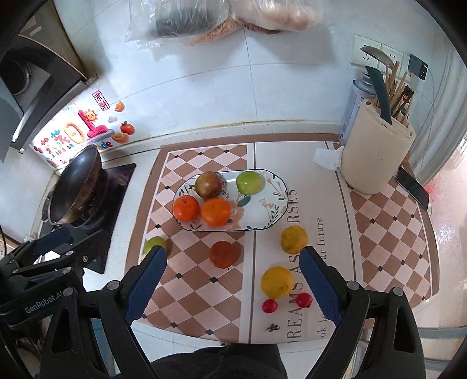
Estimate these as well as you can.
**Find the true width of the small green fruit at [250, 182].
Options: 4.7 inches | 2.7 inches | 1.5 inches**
2.7 inches

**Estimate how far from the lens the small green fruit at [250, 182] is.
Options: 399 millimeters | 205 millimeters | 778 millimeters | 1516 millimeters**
399 millimeters

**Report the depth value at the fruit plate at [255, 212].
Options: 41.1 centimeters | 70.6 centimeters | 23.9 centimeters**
41.1 centimeters

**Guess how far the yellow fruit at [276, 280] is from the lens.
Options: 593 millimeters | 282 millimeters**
282 millimeters

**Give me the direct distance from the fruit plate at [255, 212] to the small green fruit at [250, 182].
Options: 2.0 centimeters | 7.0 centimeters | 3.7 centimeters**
7.0 centimeters

